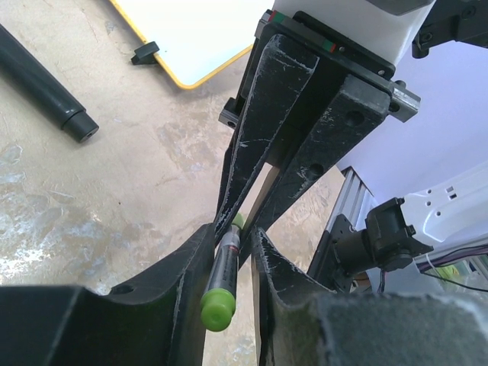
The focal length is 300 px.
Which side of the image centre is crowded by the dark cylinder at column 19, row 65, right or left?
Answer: Left.
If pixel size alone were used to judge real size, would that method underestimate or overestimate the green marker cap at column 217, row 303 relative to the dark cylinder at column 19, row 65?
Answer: Overestimate.
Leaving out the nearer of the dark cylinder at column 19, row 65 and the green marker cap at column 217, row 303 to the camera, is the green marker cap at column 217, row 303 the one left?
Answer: No.
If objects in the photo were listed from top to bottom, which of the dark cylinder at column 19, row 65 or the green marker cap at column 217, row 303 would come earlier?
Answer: The dark cylinder.
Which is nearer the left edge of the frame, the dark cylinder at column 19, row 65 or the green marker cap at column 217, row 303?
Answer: The dark cylinder.
